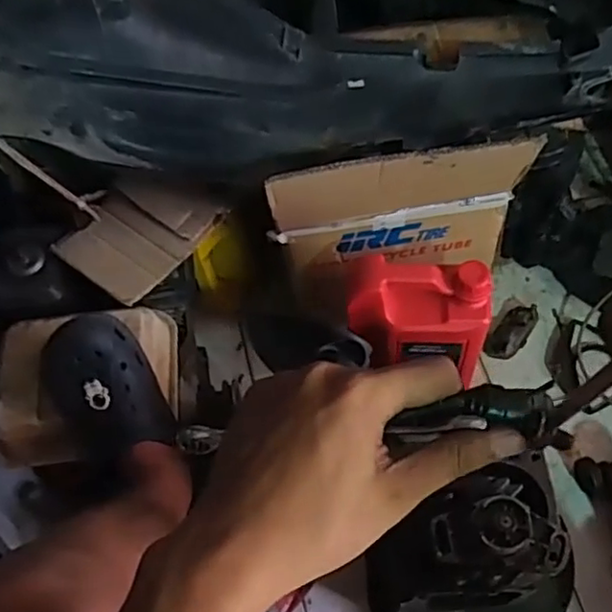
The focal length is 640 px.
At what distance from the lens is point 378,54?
3.125ft

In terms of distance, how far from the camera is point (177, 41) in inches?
34.19

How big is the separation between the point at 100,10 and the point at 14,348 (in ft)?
1.377

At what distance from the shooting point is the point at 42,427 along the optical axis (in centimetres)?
82.4

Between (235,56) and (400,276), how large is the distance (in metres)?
0.361

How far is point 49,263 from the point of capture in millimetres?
952

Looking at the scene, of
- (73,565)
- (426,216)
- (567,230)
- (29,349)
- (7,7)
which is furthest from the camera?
(567,230)

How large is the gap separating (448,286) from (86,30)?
52.4 centimetres

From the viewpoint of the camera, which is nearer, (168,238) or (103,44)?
(103,44)

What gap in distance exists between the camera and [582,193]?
1.345 m

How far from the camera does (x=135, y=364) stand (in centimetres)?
75.2

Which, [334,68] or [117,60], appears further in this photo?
[334,68]

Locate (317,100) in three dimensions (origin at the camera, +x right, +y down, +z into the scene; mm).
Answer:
(19, -281, 926)

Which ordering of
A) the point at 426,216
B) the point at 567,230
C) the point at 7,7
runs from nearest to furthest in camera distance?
the point at 7,7
the point at 426,216
the point at 567,230

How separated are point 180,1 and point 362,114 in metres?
0.264

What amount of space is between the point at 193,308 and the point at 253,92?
460 mm

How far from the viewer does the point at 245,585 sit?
0.242m

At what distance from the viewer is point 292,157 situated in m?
0.826

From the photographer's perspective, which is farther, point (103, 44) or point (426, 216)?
point (426, 216)

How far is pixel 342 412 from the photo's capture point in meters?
0.256

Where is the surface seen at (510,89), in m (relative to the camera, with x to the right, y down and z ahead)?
(0.307, -0.320, 0.965)

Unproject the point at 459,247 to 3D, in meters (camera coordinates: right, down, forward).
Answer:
(0.251, -0.095, 1.037)

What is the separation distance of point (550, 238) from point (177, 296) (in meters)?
0.698
